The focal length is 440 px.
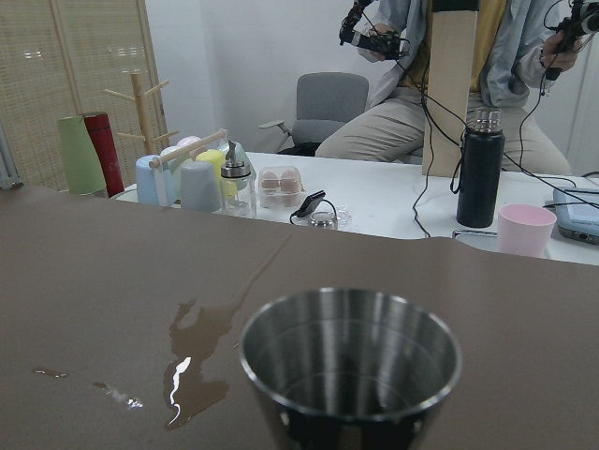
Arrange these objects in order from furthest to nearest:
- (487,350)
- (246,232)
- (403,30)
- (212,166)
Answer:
1. (403,30)
2. (212,166)
3. (246,232)
4. (487,350)

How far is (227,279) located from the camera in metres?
0.531

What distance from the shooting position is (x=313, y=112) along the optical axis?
7.922ft

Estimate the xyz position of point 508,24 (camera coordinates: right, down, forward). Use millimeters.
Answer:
(638, -619, 1326)

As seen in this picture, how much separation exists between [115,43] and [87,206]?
4.023ft

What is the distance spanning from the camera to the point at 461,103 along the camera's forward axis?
41.95 inches

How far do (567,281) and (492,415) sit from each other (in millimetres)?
241

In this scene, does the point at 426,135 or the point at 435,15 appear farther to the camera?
the point at 426,135

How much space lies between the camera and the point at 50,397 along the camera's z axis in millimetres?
369

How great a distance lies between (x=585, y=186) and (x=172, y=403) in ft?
3.514

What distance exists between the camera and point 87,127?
0.875 meters

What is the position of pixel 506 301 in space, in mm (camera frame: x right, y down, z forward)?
(223, 80, 470)

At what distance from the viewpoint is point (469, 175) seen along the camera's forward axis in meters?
0.837

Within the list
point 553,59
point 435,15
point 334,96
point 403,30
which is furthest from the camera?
point 334,96

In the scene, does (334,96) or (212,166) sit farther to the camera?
(334,96)

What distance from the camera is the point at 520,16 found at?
1.303 m

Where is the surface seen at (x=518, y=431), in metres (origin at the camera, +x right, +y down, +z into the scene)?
(0.163, 0.152, 0.323)

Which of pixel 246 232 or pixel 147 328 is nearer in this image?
pixel 147 328

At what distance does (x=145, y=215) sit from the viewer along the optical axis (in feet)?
2.364

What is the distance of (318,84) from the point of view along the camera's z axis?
2343mm

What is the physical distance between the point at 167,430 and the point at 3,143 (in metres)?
0.741

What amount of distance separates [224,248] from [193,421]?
291 millimetres

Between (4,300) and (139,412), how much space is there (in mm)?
273
